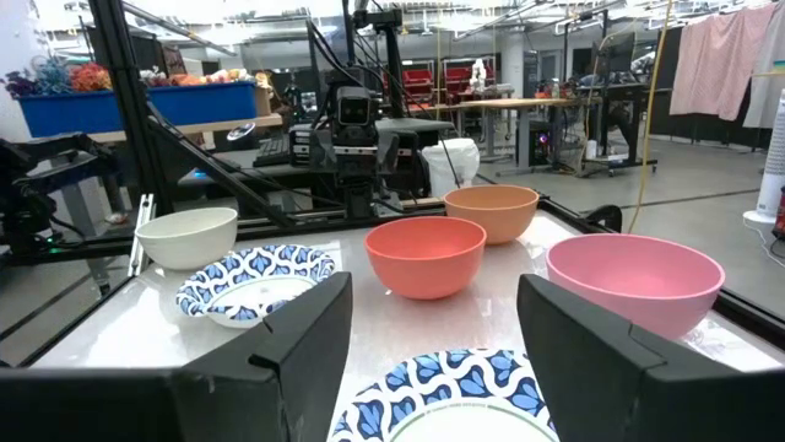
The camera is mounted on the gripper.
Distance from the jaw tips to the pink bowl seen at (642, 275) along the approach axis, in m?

Around 0.302 m to go.

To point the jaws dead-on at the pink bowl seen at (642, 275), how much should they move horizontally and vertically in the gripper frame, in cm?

Move 26.5 cm to the right and 15.3 cm down.

